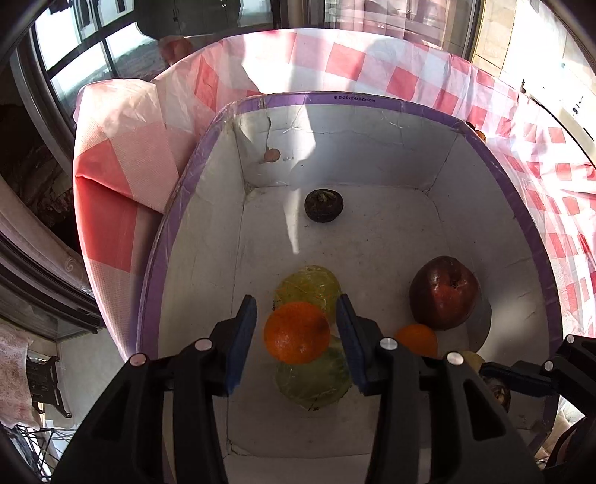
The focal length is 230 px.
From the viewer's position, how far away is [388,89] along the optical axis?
298mm

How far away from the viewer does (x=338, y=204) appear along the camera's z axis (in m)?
0.229

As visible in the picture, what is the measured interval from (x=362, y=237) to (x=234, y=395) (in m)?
0.195

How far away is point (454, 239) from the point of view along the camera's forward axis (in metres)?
0.214

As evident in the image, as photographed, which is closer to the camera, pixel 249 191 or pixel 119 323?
pixel 119 323

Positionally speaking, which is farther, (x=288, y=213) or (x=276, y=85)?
(x=276, y=85)

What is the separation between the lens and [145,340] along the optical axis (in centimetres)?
8.2

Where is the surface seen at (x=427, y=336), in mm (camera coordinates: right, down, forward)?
(101, 71, 147)

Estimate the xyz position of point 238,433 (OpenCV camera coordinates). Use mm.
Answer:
(-50, 160, 142)

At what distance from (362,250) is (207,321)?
0.158 m

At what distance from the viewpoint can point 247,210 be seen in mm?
247

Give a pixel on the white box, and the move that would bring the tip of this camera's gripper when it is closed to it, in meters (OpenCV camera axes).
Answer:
(373, 122), offset (0.075, -0.155, 0.063)

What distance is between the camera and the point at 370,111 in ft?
0.606

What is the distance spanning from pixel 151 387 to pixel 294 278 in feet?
0.470

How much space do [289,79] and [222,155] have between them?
19.7cm

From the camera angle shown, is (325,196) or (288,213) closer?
(325,196)

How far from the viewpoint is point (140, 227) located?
101 mm

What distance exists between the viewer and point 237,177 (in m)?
0.219
